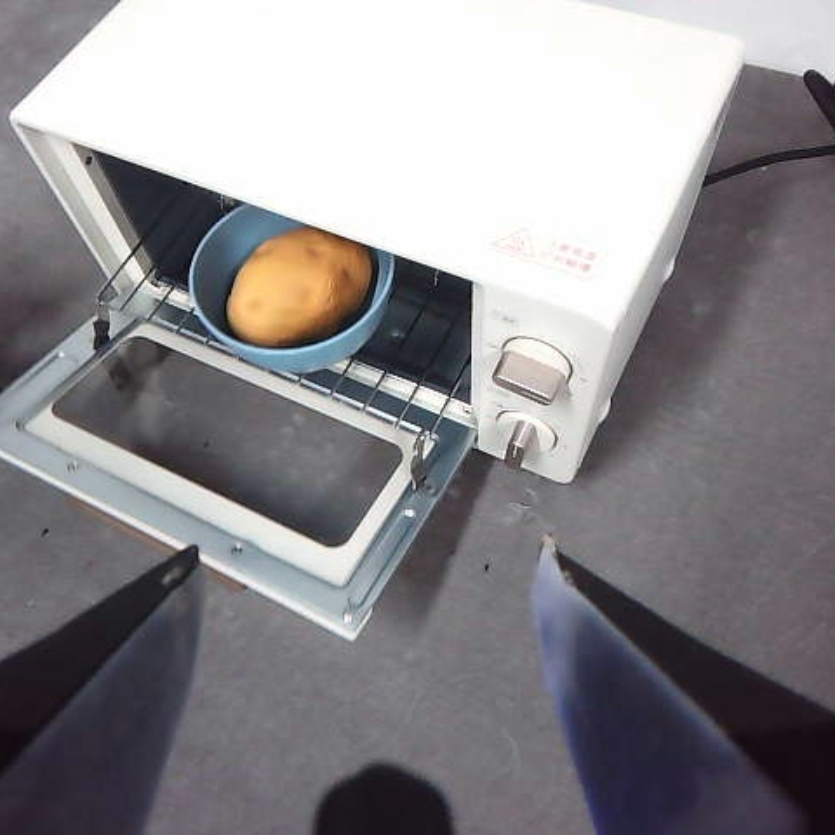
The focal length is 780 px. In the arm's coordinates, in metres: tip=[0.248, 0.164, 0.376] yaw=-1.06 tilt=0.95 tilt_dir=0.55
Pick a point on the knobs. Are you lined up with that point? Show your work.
Knobs: at (529, 369)
Going straight down, the gripper lands at: (399, 816)
Offset right in the image: about 0.069 m
Offset up in the image: about 0.179 m
Image right, in the arm's axes = (cos(yaw), sin(yaw)) = (cos(-1.06), sin(-1.06)) = (0.489, -0.872)
Image up, in the arm's axes = (-sin(yaw), cos(yaw)) = (0.872, 0.489)
Move = offset right * image right + offset up * image up = 0.069 * (0.489, -0.872) + 0.179 * (0.872, 0.489) = (0.190, 0.027) m
New position = tip + move = (0.248, 0.164) + (0.190, 0.027) = (0.438, 0.191) m
Length of the move = sqrt(0.190^2 + 0.027^2) = 0.192 m
Lined up (within 0.02 m)? 0.192 >= 0.02, so no
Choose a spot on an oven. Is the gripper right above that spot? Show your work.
Oven: at (390, 209)
Going straight down, the gripper lands at: (399, 816)
Offset right in the image: about 0.002 m
Offset up in the image: about 0.241 m
Image right, in the arm's axes = (cos(yaw), sin(yaw)) = (cos(-1.06), sin(-1.06)) = (0.489, -0.872)
Image up, in the arm's axes = (-sin(yaw), cos(yaw)) = (0.872, 0.489)
Move = offset right * image right + offset up * image up = 0.002 * (0.489, -0.872) + 0.241 * (0.872, 0.489) = (0.211, 0.116) m
New position = tip + move = (0.248, 0.164) + (0.211, 0.116) = (0.459, 0.280) m
Length of the move = sqrt(0.211^2 + 0.116^2) = 0.241 m
Lined up (within 0.02 m)? 0.241 >= 0.02, so no
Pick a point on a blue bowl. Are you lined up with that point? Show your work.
Blue bowl: at (296, 359)
Going straight down, the gripper lands at: (399, 816)
Offset right in the image: about -0.050 m
Offset up in the image: about 0.203 m
Image right, in the arm's axes = (cos(yaw), sin(yaw)) = (cos(-1.06), sin(-1.06)) = (0.489, -0.872)
Image up, in the arm's axes = (-sin(yaw), cos(yaw)) = (0.872, 0.489)
Move = offset right * image right + offset up * image up = -0.050 * (0.489, -0.872) + 0.203 * (0.872, 0.489) = (0.153, 0.143) m
New position = tip + move = (0.248, 0.164) + (0.153, 0.143) = (0.401, 0.307) m
Length of the move = sqrt(0.153^2 + 0.143^2) = 0.209 m
Lined up (within 0.02 m)? 0.209 >= 0.02, so no
